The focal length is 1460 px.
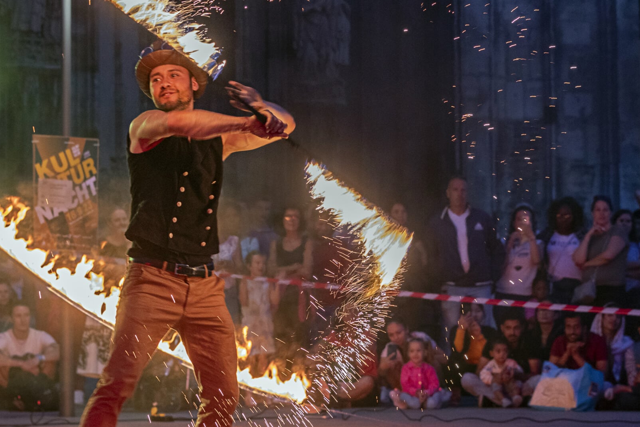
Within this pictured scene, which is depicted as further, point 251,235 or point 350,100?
point 350,100

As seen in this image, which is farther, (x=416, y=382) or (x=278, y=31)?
(x=278, y=31)

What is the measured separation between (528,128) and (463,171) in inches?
50.0

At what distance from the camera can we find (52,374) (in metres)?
15.2

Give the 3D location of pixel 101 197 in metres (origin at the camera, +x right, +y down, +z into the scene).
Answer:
(-3.13, -0.22, 20.74)

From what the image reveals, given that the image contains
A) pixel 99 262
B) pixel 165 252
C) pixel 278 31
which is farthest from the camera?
pixel 278 31

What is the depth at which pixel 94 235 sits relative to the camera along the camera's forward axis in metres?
15.2

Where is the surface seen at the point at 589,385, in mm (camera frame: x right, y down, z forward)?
(2684, 1712, 14587)

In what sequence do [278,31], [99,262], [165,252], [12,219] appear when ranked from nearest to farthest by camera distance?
[165,252]
[12,219]
[99,262]
[278,31]

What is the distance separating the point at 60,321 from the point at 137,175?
9.24 meters

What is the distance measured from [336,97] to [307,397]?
15.7m

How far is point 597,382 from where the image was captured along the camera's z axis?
48.0 feet

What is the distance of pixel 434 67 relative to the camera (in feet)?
79.0

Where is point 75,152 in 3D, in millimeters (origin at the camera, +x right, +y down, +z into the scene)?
(-2499, -627, 14787)

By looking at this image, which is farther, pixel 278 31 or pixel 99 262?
pixel 278 31

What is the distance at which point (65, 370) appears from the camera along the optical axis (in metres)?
14.5

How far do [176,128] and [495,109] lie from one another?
18.2 meters

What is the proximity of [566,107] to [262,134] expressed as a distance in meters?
18.9

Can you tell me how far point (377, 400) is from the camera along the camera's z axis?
1514 cm

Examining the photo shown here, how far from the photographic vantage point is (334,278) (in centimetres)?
1509

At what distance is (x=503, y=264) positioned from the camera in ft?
50.7

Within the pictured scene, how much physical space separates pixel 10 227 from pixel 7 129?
1204 centimetres

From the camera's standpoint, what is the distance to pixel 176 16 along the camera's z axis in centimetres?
989
